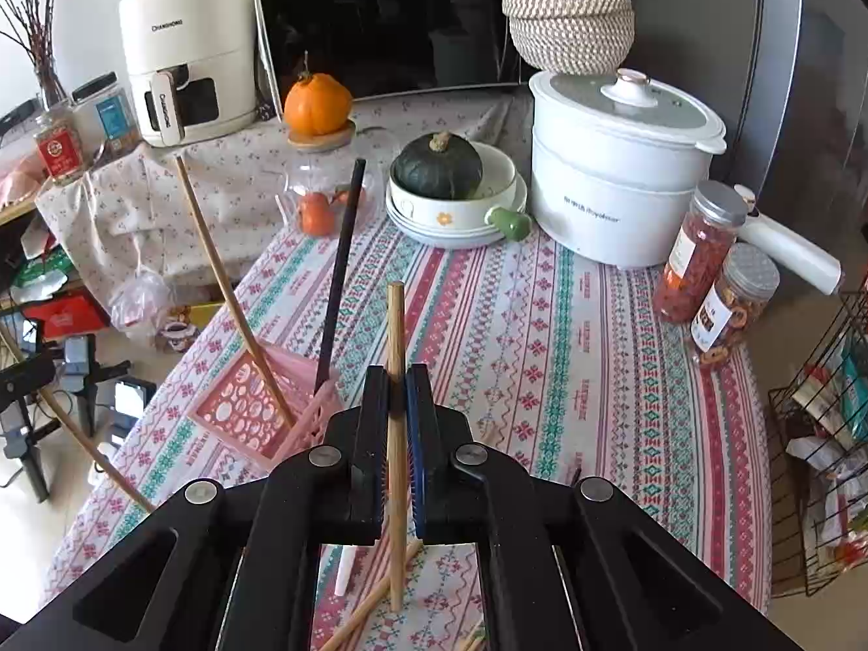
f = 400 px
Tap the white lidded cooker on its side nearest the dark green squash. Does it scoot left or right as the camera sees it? right
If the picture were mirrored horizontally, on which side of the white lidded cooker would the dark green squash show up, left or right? right
